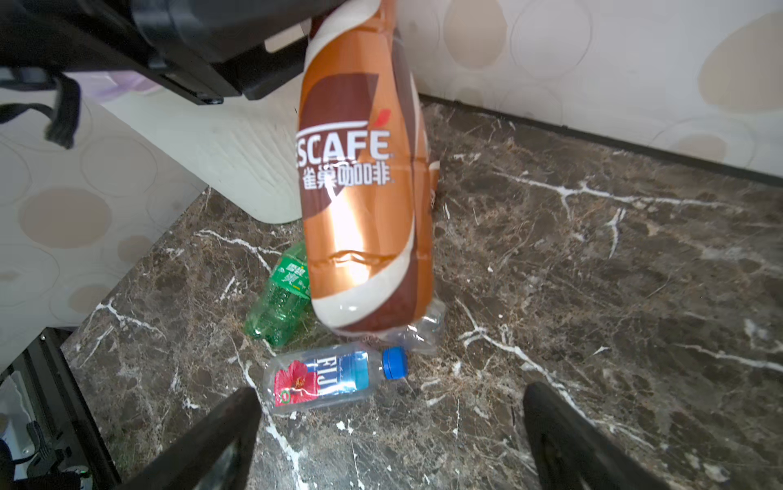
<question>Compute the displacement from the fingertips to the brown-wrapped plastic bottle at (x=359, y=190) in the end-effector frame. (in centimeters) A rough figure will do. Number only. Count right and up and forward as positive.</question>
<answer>[-1, +6, +3]</answer>
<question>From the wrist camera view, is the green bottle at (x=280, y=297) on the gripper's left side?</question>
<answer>Yes.</answer>
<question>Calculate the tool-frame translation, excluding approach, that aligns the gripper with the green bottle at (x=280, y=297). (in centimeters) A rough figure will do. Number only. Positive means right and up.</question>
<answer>[-14, -13]</answer>
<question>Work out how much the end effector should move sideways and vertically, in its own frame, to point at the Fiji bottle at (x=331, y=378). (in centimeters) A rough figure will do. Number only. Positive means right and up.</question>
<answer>[-6, -16]</answer>
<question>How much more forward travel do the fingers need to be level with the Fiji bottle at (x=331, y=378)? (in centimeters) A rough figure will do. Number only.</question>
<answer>14</answer>
